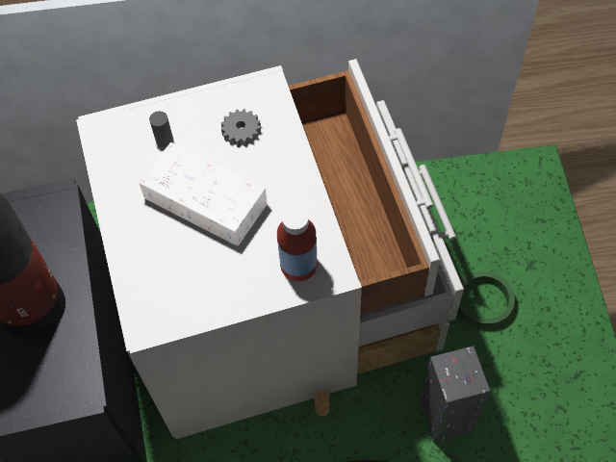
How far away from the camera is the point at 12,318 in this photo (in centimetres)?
115.7

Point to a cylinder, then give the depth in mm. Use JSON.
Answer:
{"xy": [321, 402], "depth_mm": 1405}

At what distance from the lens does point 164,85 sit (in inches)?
70.55

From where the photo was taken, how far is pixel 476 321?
4.922ft

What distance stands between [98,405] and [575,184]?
6.025 feet

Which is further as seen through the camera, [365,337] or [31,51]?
[31,51]

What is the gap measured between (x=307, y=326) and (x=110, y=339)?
300 millimetres

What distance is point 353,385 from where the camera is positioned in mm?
1473

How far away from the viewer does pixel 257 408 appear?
56.41 inches

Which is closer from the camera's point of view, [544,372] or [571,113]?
[544,372]

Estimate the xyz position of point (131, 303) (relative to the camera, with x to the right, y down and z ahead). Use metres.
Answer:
(-0.220, 0.091, 1.157)

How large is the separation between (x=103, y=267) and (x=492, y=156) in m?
0.724

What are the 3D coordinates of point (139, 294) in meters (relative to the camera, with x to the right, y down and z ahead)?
(-0.212, 0.079, 1.163)

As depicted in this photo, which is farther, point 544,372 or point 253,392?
point 544,372

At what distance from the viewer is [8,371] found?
1192mm

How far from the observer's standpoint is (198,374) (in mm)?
1247

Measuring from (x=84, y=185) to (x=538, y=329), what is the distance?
3.481 feet

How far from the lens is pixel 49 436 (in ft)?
3.907
